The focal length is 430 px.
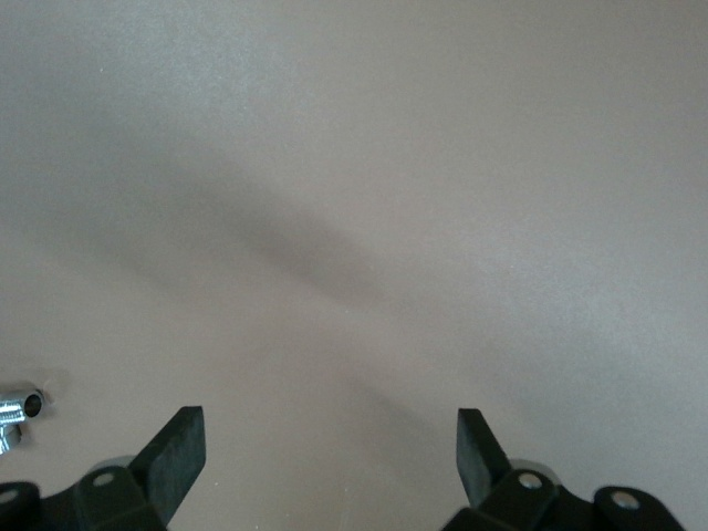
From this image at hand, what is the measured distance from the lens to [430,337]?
0.869 feet

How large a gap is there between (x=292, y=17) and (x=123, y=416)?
0.870 feet

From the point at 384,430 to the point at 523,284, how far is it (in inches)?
5.04

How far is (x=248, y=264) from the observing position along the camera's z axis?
0.26 meters

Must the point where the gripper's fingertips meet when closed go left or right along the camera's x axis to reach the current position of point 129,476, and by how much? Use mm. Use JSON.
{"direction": "left", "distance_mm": 47}

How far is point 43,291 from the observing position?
0.860ft

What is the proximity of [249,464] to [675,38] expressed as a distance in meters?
0.36

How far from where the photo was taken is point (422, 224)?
0.825ft

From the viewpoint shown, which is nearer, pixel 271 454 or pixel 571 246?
pixel 571 246

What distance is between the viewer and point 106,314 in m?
0.27

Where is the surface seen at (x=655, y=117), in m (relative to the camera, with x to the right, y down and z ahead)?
(0.167, -0.085, 0.238)

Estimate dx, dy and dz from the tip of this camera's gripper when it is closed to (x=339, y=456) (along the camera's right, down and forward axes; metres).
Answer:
(-0.002, 0.061, 0.118)

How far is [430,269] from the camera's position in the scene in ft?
0.84

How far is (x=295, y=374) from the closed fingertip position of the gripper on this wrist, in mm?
110

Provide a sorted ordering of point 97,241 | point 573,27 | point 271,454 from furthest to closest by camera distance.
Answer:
point 271,454, point 97,241, point 573,27

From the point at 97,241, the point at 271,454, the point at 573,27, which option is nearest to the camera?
the point at 573,27

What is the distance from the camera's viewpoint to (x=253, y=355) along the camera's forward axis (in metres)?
0.27

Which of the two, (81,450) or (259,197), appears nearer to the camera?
(259,197)

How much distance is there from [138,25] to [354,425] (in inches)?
10.48

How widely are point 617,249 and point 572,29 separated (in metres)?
0.13

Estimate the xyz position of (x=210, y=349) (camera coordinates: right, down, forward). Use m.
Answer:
(-0.092, 0.049, 0.268)

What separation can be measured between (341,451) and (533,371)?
0.441 ft

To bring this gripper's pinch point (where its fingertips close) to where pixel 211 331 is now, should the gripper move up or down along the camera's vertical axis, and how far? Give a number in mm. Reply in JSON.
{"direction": "up", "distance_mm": 24}

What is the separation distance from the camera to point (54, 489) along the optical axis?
0.947ft

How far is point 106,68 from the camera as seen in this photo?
23.7 cm

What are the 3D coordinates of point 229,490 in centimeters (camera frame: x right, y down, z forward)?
(-8.7, 14.9, 28.8)

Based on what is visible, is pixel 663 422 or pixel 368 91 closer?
pixel 368 91
